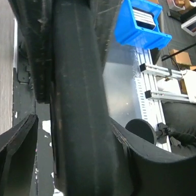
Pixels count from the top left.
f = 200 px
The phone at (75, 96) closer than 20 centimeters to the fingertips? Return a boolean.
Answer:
True
